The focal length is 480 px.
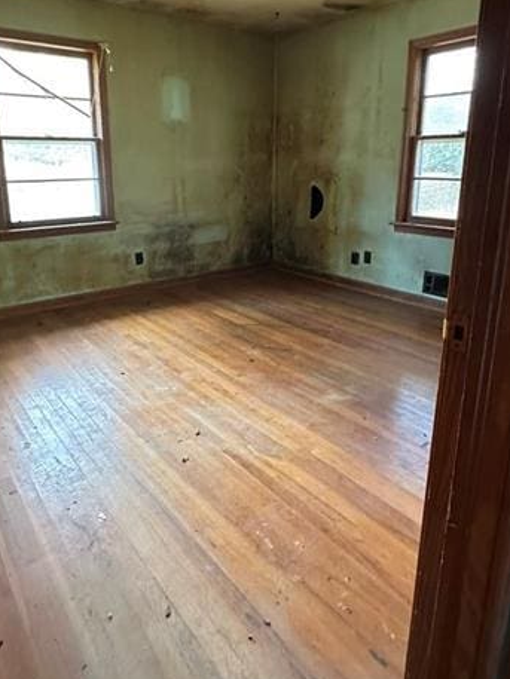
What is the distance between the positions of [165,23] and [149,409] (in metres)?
3.47

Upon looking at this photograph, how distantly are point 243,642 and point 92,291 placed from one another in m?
3.38

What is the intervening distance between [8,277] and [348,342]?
2.69 meters

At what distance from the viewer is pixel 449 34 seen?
3.48 meters

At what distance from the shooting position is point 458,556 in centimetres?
99

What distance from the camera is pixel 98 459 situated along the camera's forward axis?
2.14 m

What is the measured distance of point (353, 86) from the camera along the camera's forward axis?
13.7 ft

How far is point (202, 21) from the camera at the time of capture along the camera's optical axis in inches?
161

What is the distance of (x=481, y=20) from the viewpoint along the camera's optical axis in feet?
2.22

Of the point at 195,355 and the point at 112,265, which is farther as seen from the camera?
the point at 112,265

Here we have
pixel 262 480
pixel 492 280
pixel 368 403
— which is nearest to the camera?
pixel 492 280

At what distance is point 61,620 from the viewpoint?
145 cm

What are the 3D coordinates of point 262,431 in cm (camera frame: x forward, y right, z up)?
(237, 2, -41)

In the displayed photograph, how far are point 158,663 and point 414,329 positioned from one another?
2.91 meters

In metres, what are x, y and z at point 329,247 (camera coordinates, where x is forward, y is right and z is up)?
(4.84, 0.73, 0.96)

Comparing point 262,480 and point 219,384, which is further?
point 219,384

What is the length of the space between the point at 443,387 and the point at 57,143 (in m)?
3.76

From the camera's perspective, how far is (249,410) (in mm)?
2547

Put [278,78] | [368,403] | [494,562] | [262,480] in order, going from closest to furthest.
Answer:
1. [494,562]
2. [262,480]
3. [368,403]
4. [278,78]

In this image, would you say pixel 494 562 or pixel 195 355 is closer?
pixel 494 562

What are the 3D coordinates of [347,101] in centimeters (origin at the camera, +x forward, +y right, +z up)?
(428, 85, 222)

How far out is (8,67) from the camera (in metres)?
3.28

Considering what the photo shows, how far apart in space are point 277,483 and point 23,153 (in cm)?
316
